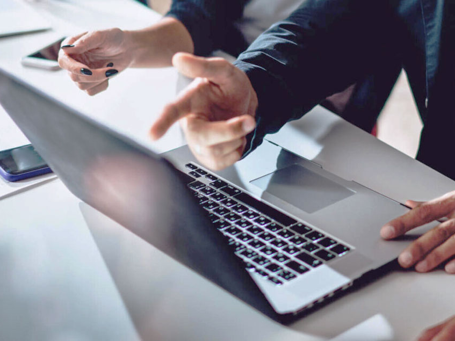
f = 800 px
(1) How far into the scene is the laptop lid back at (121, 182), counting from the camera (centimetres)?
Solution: 73.4 cm
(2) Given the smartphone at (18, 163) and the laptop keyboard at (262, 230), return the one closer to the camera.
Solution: The laptop keyboard
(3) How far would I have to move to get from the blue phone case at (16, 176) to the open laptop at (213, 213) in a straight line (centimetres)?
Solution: 25.0 cm
